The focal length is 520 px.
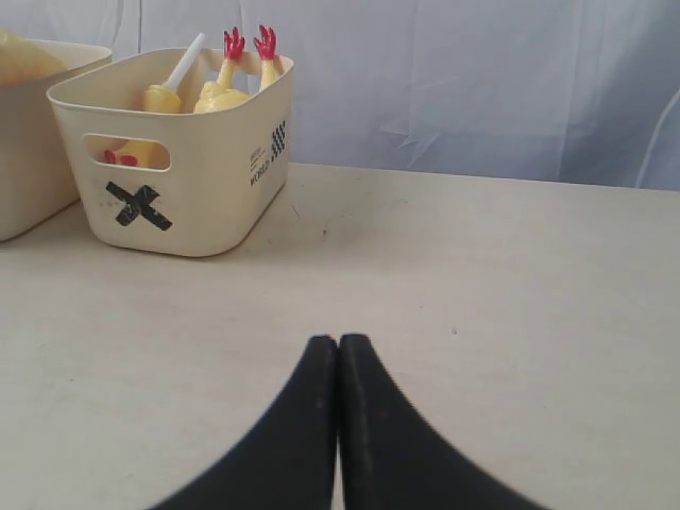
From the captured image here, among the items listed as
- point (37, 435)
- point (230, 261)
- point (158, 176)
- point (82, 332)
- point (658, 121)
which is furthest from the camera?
point (658, 121)

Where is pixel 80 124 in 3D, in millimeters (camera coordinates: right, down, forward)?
(-211, -88, 431)

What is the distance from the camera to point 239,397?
0.352 metres

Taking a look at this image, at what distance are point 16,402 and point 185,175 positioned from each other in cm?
20.2

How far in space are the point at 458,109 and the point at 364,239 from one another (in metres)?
0.329

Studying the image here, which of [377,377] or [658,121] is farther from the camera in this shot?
[658,121]

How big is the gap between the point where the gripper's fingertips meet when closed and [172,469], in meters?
0.233

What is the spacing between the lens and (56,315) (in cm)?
42.0

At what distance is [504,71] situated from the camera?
0.725m

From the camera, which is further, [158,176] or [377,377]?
[158,176]

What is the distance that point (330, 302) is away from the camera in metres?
0.444

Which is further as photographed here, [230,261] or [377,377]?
[230,261]

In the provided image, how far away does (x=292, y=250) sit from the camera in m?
0.513

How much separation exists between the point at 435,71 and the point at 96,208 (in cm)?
48.8

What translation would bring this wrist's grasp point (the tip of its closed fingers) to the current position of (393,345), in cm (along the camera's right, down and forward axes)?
(4.3, 5.4, 28.0)

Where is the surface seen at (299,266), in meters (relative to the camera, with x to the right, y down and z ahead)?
(-0.037, 0.031, 0.490)

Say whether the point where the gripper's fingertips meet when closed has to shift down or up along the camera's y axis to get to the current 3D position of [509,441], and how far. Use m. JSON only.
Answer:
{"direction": "down", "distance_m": 0.098}

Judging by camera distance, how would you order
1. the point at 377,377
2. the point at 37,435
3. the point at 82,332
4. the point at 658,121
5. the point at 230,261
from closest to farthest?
the point at 377,377
the point at 37,435
the point at 82,332
the point at 230,261
the point at 658,121

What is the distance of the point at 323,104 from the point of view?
31.38 inches

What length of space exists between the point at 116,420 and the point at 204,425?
5.6cm

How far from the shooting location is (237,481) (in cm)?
6.5

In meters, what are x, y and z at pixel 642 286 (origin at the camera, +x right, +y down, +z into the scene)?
(0.275, 0.048, 0.478)

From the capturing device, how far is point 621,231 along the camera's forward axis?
22.23 inches

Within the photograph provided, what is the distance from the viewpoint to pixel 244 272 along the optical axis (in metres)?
0.479

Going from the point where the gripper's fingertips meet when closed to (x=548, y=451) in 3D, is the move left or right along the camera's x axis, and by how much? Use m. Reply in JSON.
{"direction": "right", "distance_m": 0.129}

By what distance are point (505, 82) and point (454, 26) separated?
106 mm
